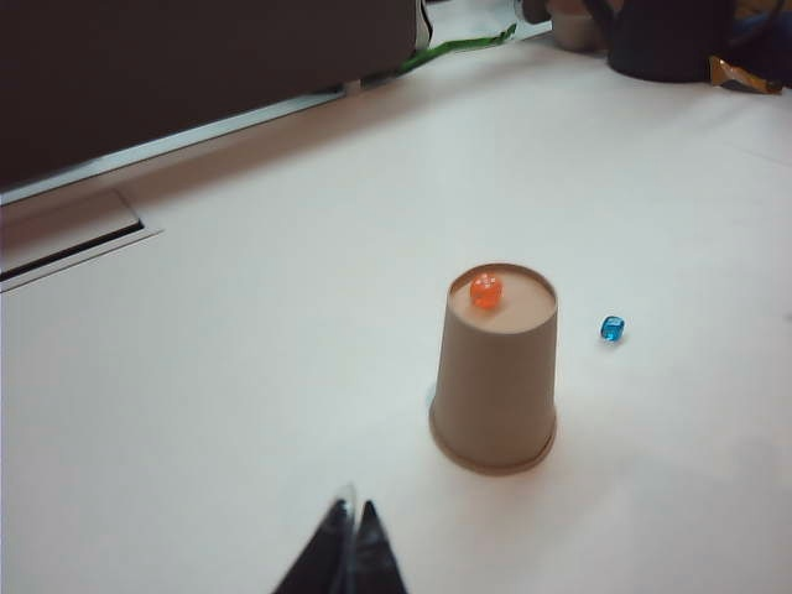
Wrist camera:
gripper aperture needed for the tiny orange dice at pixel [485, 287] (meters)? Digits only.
0.015
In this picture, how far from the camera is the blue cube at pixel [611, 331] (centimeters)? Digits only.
36.8
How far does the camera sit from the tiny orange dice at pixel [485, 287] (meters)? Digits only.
0.265
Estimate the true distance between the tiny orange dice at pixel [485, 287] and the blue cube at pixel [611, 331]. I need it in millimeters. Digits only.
144
